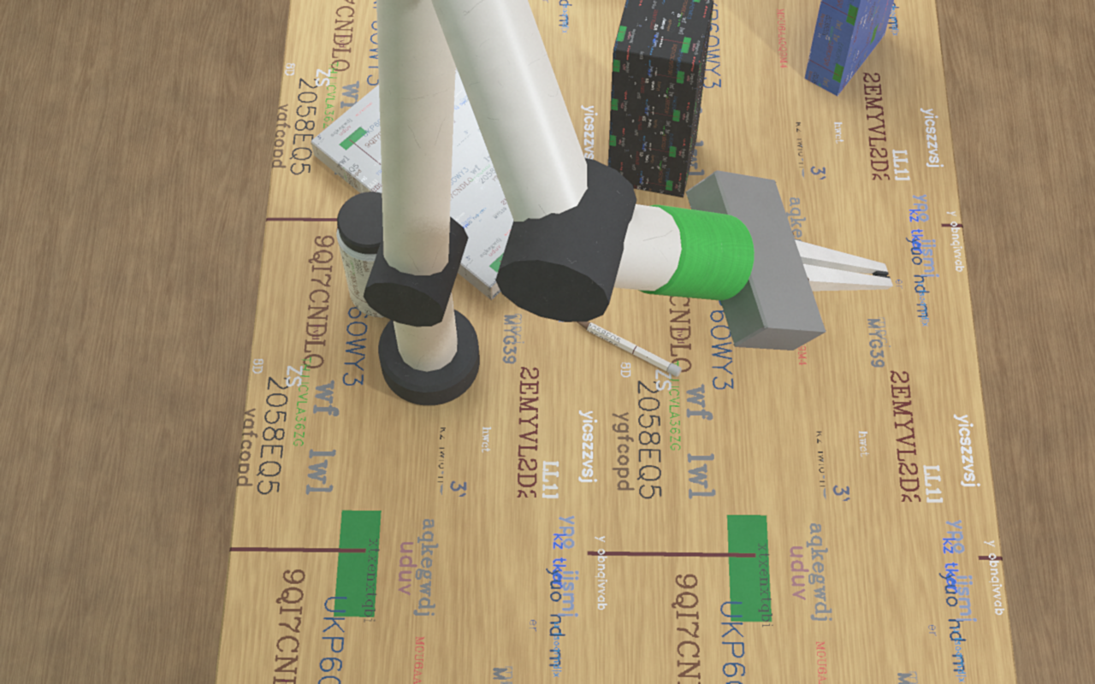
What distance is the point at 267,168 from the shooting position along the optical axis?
2.484 m

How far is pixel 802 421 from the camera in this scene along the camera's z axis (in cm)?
146.9

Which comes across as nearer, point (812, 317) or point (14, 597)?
point (812, 317)

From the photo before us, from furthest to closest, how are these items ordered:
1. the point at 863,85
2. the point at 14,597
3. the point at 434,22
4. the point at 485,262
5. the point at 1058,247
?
the point at 1058,247 → the point at 14,597 → the point at 863,85 → the point at 485,262 → the point at 434,22

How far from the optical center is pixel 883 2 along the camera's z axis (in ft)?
5.206

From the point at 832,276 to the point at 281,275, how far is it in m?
0.599

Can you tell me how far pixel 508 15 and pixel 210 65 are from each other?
1.741m

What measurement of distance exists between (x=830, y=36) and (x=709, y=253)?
61.7cm

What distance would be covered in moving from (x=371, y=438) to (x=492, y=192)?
261 millimetres

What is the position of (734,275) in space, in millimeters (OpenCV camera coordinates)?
(116, -41, 1043)

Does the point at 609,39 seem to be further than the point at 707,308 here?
Yes

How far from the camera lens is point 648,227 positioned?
39.04 inches

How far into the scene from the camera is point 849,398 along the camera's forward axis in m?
1.480

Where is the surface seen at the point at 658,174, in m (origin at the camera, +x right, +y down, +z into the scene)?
(0.103, -0.155, 1.554)

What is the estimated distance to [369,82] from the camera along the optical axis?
1645 millimetres

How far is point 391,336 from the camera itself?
1.472 meters

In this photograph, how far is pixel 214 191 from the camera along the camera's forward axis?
2.465 meters

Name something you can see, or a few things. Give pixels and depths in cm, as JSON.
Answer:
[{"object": "pencil", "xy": [631, 348], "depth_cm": 149.5}]
